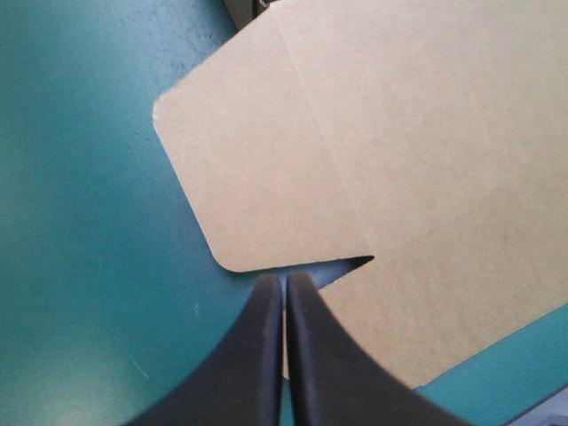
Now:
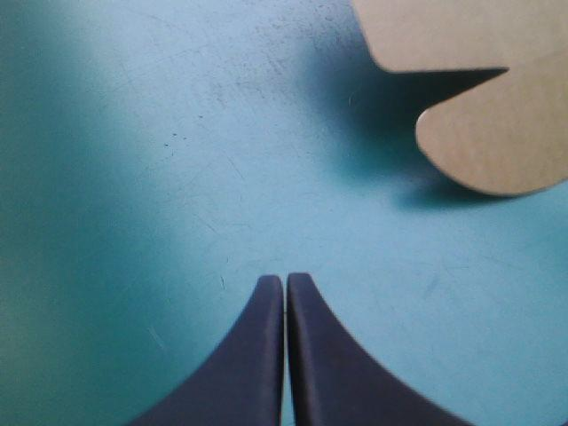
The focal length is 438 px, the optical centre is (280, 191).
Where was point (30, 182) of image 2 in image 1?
out of view
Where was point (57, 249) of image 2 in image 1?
[28, 278]
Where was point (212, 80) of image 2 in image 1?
[173, 58]
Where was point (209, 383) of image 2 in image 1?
on the gripper
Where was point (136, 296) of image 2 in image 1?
[115, 328]
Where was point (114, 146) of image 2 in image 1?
[70, 151]
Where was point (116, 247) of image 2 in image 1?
[89, 274]
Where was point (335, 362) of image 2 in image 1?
on the gripper
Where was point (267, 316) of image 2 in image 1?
on the gripper
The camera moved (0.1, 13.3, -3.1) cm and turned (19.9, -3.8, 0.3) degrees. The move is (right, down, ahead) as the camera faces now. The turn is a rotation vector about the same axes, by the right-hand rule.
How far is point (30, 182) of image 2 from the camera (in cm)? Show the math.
Same point in image 1: out of view, so can't triangulate
Depth by eye ≈ 36.8 cm
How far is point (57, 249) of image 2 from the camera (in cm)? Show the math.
Same point in image 1: (28, 278)
Lens distortion: small
Corrected for the turn = (28, 278) rotated by (-19.9, 3.8, -0.3) degrees = (34, 450)
Shift in y = 450 - 249 = 201 px
Pixels from centre = 450 - 191 = 259 px
Depth = (focal length × move down - pixels from centre × move ahead) / shift = (438 × 13.3 - 259 × (-3.1)) / 201 = (5825.4 - (-802.9)) / 201 = 6628.3 / 201 = 33.0 cm
